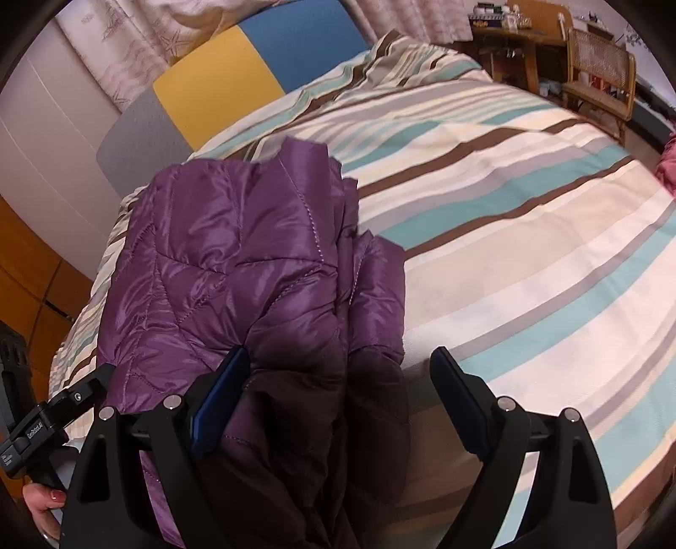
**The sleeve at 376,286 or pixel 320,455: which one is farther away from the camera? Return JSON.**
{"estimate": "sleeve at 376,286"}

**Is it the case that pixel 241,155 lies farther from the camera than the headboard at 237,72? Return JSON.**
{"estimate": false}

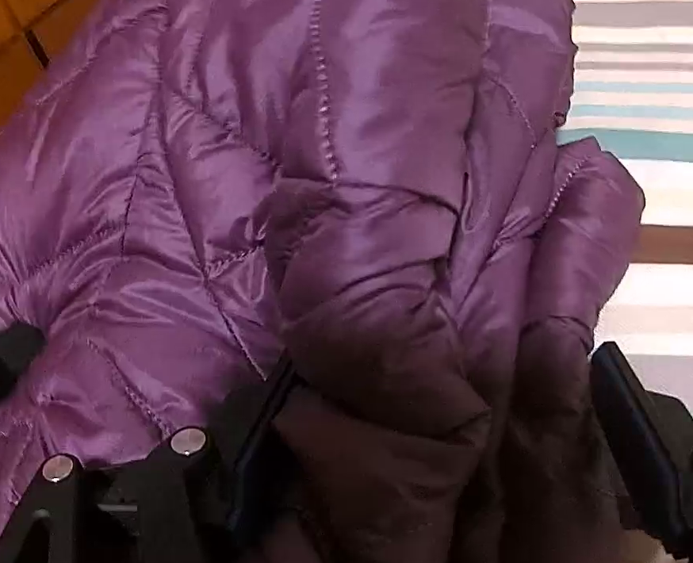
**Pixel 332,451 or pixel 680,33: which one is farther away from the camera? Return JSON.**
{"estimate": "pixel 680,33"}

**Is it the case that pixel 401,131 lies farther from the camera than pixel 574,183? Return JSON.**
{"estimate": false}

